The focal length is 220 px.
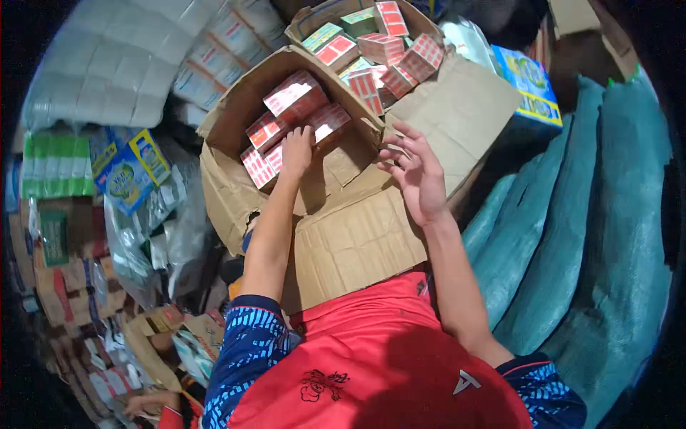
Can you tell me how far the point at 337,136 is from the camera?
0.61 m

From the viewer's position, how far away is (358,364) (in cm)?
23.6

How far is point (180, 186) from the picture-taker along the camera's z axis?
2.129 feet

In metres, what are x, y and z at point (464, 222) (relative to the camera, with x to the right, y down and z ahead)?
(0.427, 0.027, 0.696)

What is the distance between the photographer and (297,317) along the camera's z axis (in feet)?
1.27

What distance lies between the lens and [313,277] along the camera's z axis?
1.223 ft

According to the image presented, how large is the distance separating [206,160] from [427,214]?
20.82 inches

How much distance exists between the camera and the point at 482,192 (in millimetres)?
675

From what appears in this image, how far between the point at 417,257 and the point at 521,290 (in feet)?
0.90

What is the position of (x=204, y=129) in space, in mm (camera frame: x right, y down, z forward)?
(-353, -220, 449)

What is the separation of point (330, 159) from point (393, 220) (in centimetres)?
35.1

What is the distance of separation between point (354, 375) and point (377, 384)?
33mm

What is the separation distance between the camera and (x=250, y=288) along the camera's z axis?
0.956ft

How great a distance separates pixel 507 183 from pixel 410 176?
0.55 m

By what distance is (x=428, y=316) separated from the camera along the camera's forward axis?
1.082 feet

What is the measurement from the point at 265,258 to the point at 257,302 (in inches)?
2.93

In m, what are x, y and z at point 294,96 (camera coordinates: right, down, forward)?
(-0.116, -0.282, 0.460)

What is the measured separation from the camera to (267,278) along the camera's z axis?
0.30 meters
